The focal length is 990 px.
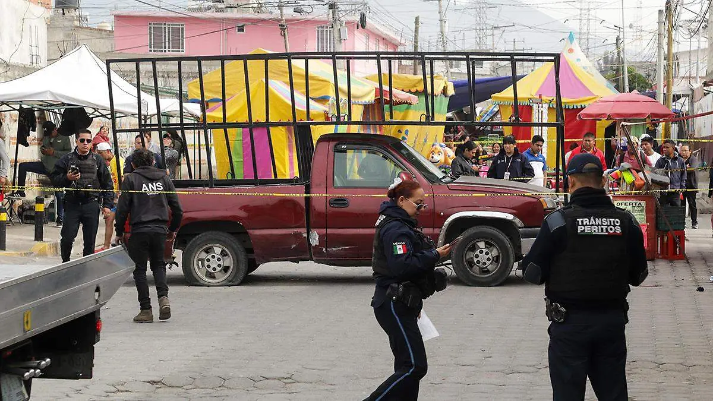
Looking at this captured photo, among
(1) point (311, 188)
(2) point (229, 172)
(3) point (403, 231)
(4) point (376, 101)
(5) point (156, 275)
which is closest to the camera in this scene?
(3) point (403, 231)

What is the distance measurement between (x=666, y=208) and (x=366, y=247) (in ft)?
17.7

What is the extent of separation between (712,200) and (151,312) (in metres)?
18.7

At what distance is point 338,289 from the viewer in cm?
1244

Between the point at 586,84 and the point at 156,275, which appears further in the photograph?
the point at 586,84

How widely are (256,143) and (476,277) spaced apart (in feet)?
25.2

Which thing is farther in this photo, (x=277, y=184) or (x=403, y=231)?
(x=277, y=184)

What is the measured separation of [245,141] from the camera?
19062 mm

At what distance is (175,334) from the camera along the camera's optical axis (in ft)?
30.8

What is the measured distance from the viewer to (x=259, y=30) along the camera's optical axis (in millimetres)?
70500

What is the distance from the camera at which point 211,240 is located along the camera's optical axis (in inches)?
496

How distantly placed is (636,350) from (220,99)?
499 inches

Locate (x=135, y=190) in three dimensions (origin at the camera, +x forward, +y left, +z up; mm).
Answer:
(10000, 2230, 96)

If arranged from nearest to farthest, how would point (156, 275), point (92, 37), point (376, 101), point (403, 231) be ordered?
point (403, 231) → point (156, 275) → point (376, 101) → point (92, 37)

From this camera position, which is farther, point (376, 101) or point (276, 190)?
point (376, 101)

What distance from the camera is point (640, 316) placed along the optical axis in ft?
33.4

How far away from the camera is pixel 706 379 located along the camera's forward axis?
7.42 m

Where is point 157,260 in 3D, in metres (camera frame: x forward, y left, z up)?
(10.23, 2.05, -0.62)

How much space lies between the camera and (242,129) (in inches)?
742

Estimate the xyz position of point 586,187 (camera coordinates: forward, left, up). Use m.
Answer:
(5.25, -1.22, 0.07)

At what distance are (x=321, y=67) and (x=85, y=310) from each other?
16.1 m

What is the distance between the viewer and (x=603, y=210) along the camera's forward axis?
5.19 metres

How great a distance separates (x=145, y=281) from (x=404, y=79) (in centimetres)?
1438
